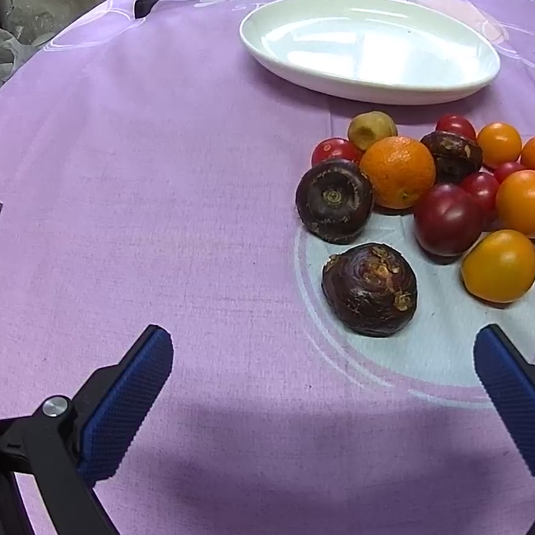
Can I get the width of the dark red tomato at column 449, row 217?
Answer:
Maybe 1.5 in.
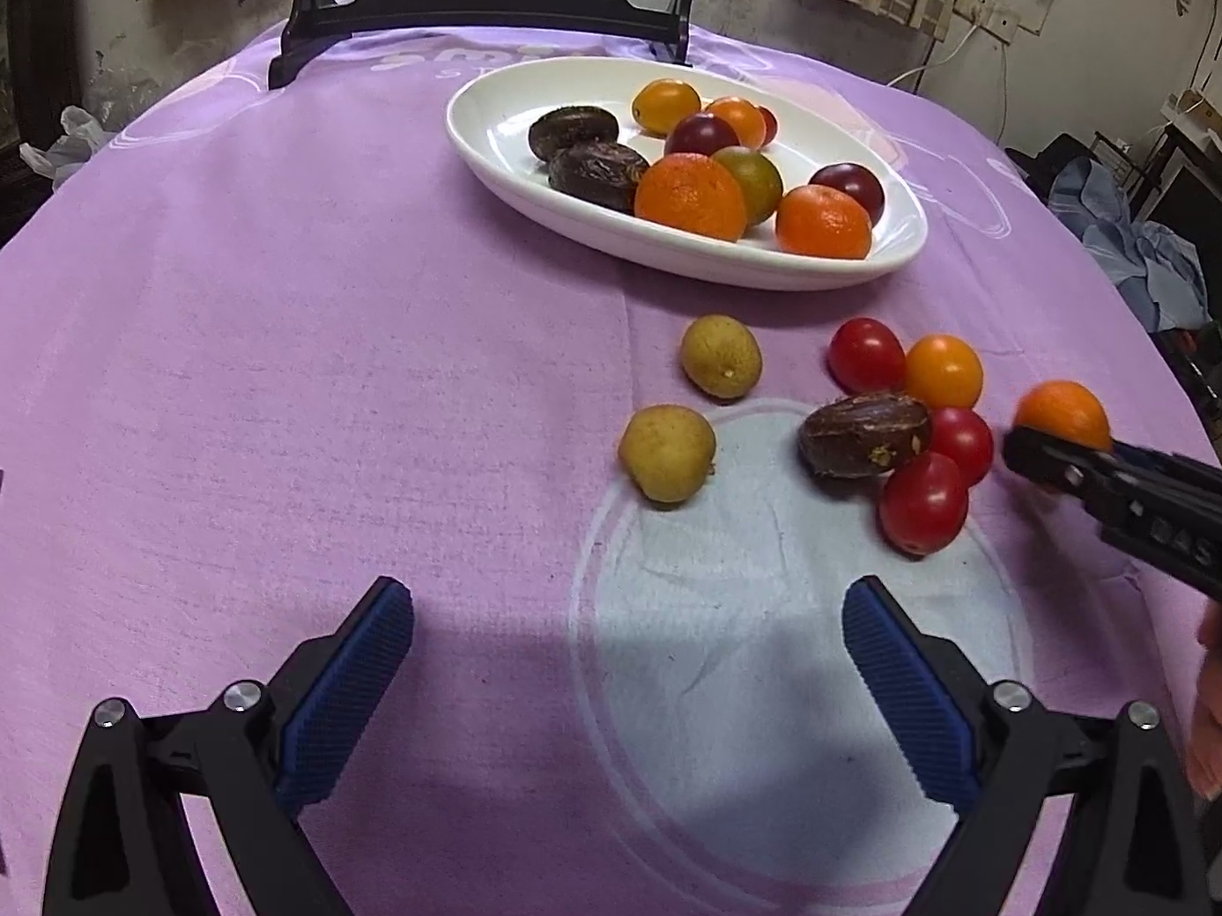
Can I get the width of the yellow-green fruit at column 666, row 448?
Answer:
Maybe 1.0 in.
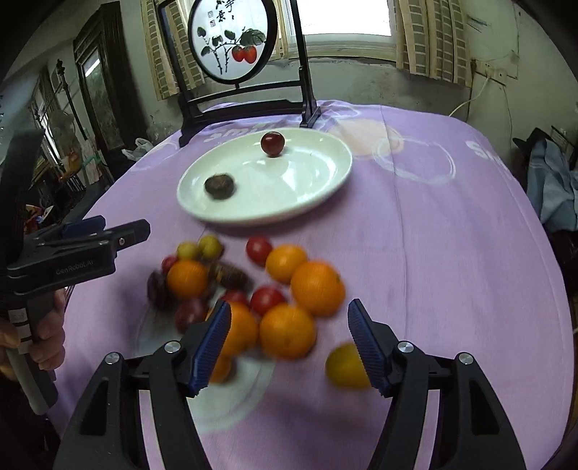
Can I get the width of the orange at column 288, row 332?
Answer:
Maybe 1.6 in.
